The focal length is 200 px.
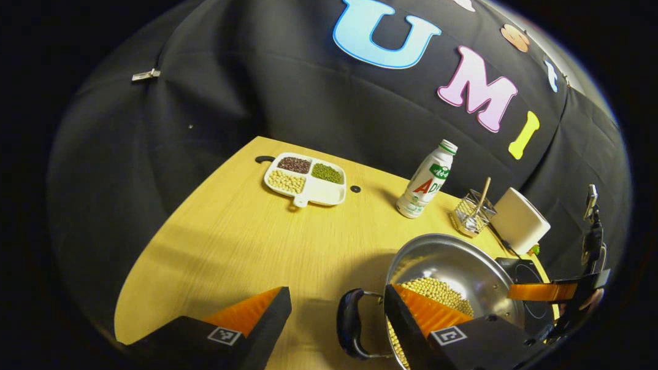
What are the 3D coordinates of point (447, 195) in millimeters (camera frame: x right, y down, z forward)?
(429, 34, 620)

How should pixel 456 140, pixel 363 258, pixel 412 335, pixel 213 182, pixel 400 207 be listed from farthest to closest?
pixel 456 140 → pixel 400 207 → pixel 213 182 → pixel 363 258 → pixel 412 335

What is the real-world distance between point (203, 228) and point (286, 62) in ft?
1.67

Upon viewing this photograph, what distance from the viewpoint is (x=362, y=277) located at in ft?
0.80

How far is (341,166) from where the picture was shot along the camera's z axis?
0.54 m

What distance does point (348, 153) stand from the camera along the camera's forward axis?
2.074 feet

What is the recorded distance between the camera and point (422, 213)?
44.8cm

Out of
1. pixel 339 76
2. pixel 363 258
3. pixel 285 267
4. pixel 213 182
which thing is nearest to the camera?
pixel 285 267

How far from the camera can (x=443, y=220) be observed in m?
0.45

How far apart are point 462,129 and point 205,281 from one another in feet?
2.78

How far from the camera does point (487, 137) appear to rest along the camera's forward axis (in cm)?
58.2

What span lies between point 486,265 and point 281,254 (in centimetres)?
34.0

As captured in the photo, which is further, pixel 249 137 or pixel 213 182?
pixel 249 137

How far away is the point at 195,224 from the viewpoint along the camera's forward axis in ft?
0.76

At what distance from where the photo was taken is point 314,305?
0.19 meters

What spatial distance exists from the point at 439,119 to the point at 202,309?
0.80 meters

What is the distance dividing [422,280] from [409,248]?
8.2 cm

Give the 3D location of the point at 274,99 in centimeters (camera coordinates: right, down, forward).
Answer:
(-15.7, -28.1, 50.4)

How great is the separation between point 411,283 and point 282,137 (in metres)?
0.54

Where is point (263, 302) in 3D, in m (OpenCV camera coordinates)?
(-0.046, 0.090, 0.107)

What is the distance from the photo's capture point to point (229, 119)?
20.10 inches

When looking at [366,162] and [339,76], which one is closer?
[339,76]

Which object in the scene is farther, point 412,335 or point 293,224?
point 293,224
